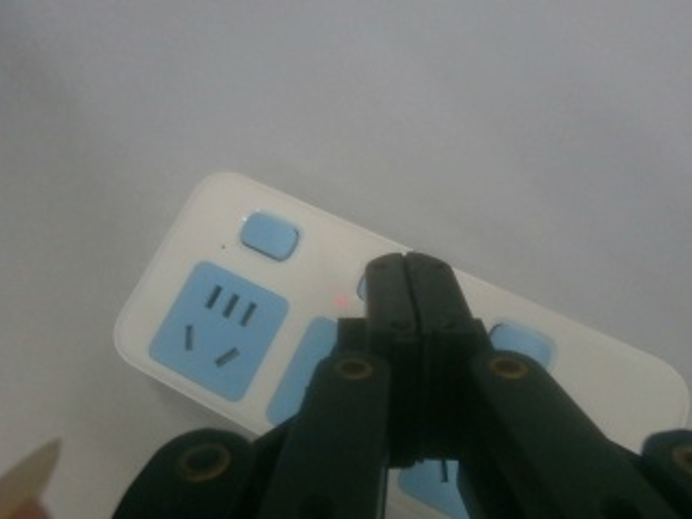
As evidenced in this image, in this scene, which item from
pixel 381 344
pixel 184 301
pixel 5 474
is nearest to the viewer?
pixel 381 344

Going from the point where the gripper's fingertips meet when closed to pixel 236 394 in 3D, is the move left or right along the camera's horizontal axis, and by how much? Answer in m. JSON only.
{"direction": "left", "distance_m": 0.045}

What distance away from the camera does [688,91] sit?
7.32 inches

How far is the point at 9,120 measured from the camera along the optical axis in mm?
208

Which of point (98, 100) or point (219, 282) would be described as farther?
point (98, 100)

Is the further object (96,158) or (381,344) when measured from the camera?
(96,158)

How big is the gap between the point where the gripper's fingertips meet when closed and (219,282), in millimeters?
65

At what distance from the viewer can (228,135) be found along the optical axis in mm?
197

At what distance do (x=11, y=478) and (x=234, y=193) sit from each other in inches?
5.07

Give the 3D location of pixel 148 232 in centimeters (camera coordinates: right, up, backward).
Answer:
(-7.8, 1.1, -18.9)

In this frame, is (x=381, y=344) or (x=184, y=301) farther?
(x=184, y=301)

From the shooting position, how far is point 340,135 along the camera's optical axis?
193 mm

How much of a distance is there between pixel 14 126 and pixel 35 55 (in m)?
0.036

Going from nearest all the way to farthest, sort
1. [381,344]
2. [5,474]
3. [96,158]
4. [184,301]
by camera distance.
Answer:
[381,344], [184,301], [5,474], [96,158]

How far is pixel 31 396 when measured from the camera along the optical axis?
6.93 inches

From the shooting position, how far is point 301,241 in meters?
0.151

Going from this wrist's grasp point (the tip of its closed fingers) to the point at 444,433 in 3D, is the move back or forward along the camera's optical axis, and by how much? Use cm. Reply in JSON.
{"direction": "back", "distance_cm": 3.0}

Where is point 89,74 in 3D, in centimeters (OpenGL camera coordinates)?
(-11.3, 8.2, -21.0)

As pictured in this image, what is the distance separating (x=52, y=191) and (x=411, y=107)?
5.99 inches

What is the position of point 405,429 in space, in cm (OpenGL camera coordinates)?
(1.0, -3.0, -8.2)

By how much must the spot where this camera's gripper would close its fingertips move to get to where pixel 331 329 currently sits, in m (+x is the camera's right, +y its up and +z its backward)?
(-0.017, -0.015, -0.031)

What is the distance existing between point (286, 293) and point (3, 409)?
0.393 feet

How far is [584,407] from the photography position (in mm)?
132

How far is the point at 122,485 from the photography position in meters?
0.166

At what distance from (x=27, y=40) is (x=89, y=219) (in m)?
0.097

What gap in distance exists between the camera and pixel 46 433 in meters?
0.172

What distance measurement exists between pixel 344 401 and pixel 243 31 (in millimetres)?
194
